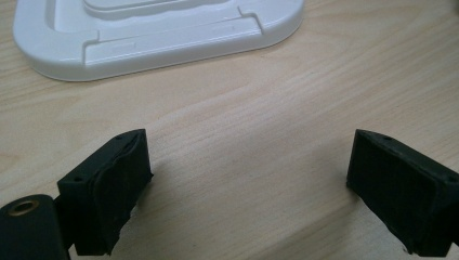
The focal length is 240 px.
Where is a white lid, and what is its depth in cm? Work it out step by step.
Pixel: (88, 40)
Edge pixels: (15, 40), (280, 40)
Apparent size = 280 − 15 = 265 px
Actual size ≈ 14.3 cm
Depth = focal length × actual size ÷ apparent size = 240 × 14.3 ÷ 265 = 13.0 cm
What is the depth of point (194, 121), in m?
0.11
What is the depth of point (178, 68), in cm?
12.9
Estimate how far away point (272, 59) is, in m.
0.13
